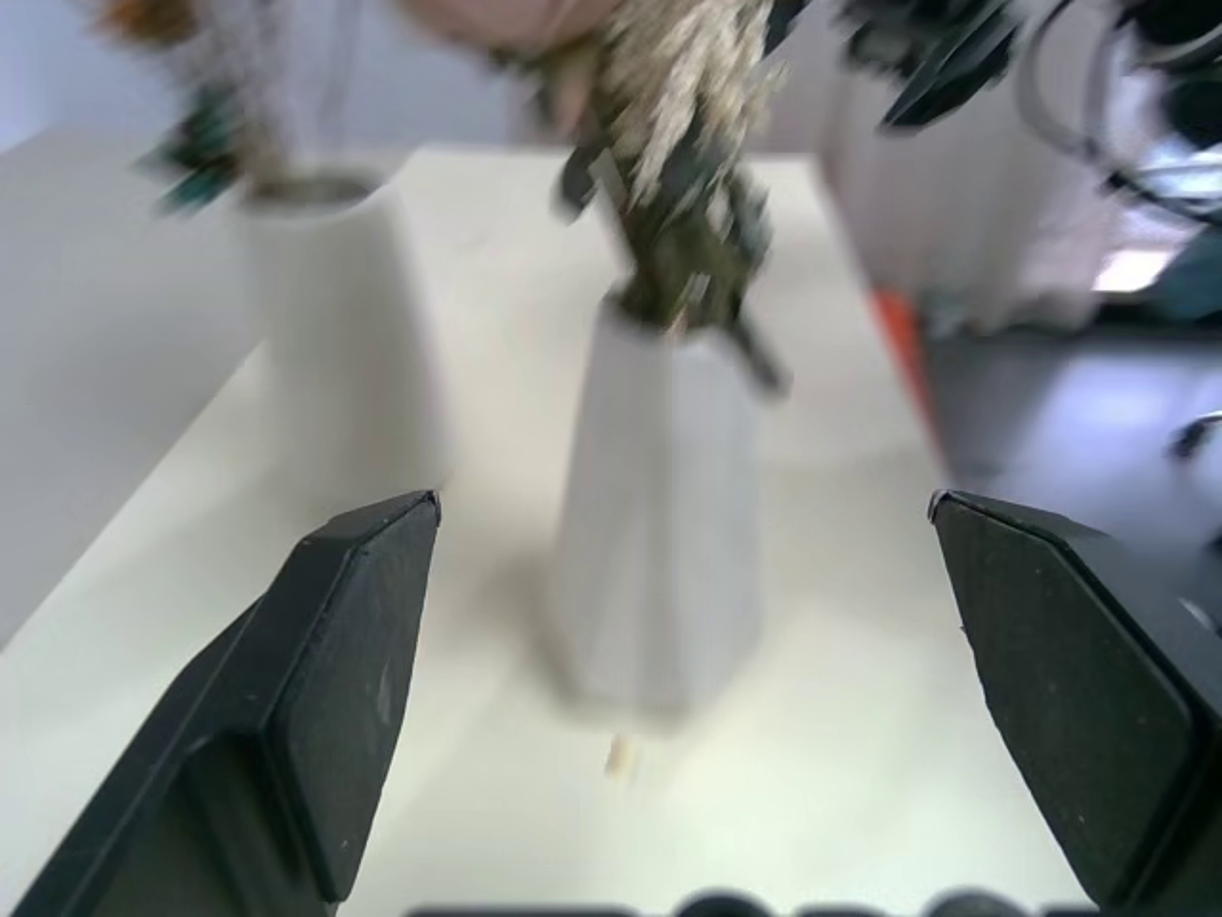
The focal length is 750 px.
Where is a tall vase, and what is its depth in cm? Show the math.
Position in the image: (655, 606)
Opposite edges: (566, 500), (756, 532)
Span in pixels = sqrt((756 - 566)**2 + (532 - 500)**2) = 193 px
Actual span ~ 6.3 cm
Distance = focal length * actual span / span in pixels = 750 * 6.3 / 193 = 24.5 cm
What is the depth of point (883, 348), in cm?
47.0
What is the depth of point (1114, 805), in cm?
6.7
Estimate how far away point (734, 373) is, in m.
0.204
